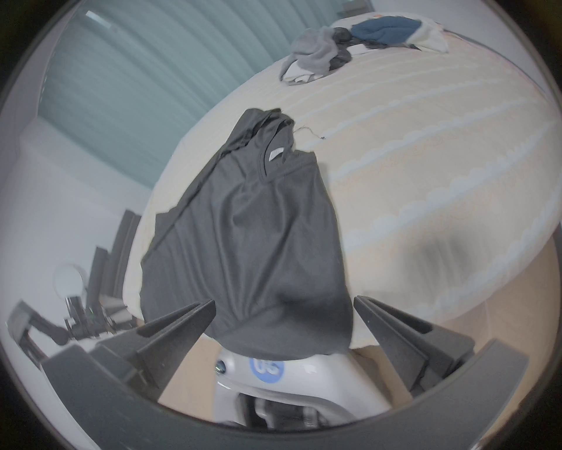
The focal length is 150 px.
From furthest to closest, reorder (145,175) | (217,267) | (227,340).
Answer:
(145,175), (217,267), (227,340)

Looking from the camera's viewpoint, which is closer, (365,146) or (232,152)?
(365,146)

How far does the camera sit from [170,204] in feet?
1.465

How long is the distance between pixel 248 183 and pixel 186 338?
0.211 meters

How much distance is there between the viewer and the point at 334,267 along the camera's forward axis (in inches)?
4.76

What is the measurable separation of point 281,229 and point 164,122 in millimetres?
2061

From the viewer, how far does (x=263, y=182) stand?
8.27 inches

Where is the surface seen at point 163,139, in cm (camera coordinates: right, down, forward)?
(-145.7, -105.5, 142.9)

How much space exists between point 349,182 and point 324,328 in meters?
0.139

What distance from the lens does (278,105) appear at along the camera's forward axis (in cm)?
31.1

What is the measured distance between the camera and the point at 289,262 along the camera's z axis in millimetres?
142

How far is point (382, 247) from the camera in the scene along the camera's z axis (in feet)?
0.357

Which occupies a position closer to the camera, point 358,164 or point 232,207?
point 358,164

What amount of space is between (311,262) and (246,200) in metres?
0.131

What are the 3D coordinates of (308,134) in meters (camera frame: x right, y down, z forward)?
(0.043, -0.139, 0.210)

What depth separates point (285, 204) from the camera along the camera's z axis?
0.573ft

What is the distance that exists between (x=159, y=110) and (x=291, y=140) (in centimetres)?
193.4

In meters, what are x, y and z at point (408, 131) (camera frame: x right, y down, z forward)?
(0.149, -0.110, 0.126)

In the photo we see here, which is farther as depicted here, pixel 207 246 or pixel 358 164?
pixel 207 246

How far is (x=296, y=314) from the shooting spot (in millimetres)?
119

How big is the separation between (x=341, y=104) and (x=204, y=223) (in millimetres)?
315

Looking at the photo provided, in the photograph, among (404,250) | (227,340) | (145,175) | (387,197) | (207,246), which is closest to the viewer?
(404,250)

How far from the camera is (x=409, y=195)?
109 millimetres
